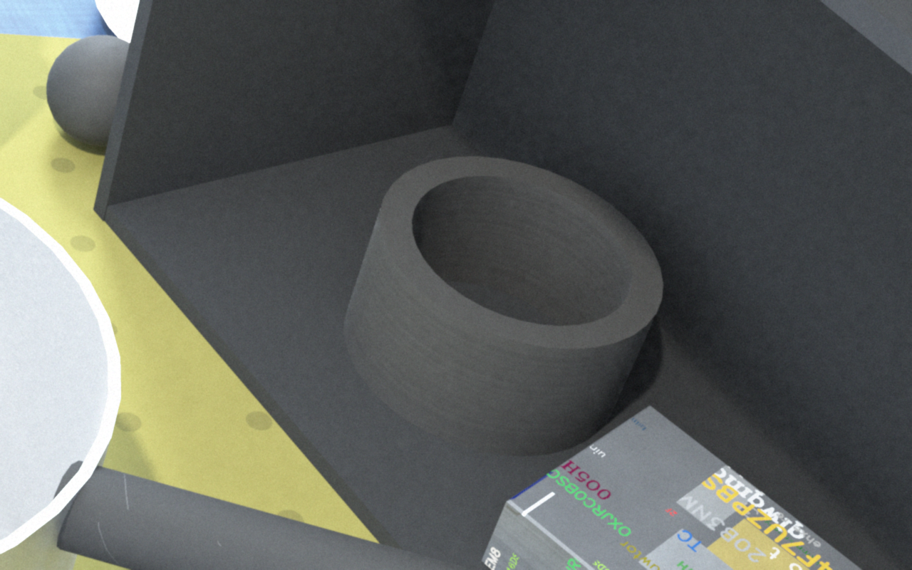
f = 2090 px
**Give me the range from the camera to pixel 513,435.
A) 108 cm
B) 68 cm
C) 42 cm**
B)

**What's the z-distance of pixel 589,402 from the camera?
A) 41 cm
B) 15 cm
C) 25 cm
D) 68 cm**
D)

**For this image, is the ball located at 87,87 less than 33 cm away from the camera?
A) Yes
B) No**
B)

